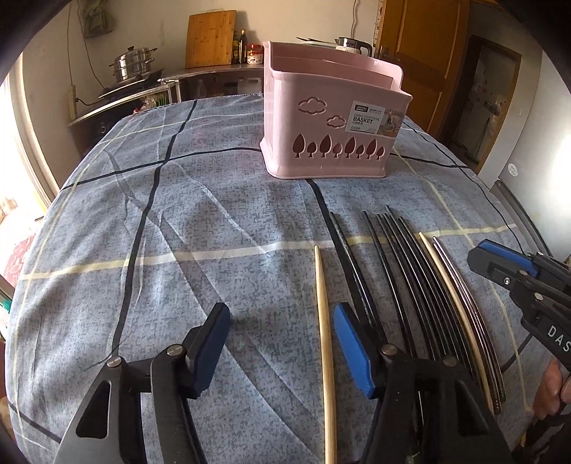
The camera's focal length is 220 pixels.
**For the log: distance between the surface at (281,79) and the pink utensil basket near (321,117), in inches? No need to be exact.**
roughly 2 inches

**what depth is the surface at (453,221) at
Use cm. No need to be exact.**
roughly 20 centimeters

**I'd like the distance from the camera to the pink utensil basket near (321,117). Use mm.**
roughly 171 millimeters

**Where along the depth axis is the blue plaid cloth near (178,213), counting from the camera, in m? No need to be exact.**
roughly 0.17 meters

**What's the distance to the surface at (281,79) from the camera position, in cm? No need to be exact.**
roughly 14 centimeters

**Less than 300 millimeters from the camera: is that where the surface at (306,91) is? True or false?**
true

